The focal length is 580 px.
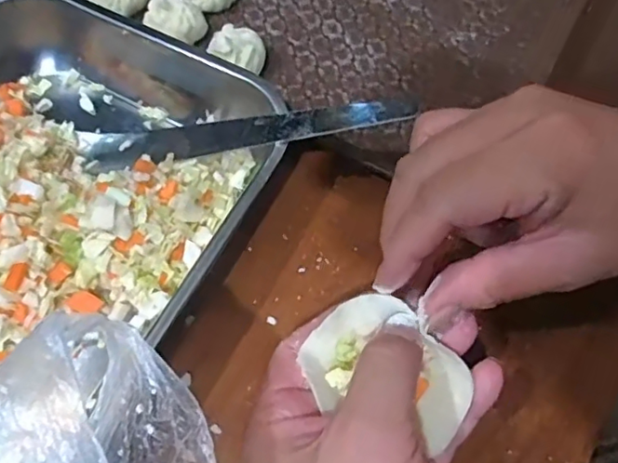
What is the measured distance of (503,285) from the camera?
20.6 cm

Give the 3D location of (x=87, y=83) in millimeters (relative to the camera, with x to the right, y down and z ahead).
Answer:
(-125, -84, 322)

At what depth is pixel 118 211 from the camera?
0.25m

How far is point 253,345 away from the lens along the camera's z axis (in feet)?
0.86

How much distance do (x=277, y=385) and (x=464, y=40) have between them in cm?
24.1

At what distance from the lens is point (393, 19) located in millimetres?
348

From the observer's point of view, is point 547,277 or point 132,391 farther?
point 547,277

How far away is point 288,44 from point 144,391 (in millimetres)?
239

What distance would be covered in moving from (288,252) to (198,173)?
5.8 cm

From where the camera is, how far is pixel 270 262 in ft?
0.92

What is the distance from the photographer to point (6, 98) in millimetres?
308

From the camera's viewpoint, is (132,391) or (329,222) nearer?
(132,391)

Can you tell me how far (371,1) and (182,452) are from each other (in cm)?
29.6

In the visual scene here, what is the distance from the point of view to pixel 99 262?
0.851 ft

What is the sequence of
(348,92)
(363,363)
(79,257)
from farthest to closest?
(348,92)
(79,257)
(363,363)

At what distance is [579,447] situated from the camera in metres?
0.25

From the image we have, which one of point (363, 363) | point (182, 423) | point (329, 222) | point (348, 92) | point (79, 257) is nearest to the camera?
point (182, 423)

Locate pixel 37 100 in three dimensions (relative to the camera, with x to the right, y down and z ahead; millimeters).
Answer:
(-152, -73, 317)

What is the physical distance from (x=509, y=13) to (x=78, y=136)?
0.871 ft

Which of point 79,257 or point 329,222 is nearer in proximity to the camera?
point 79,257

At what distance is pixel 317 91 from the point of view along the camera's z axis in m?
0.33

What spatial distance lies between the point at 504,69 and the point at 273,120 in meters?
0.15

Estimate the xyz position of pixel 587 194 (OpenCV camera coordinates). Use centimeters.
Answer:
(8.9, -1.2, 18.7)
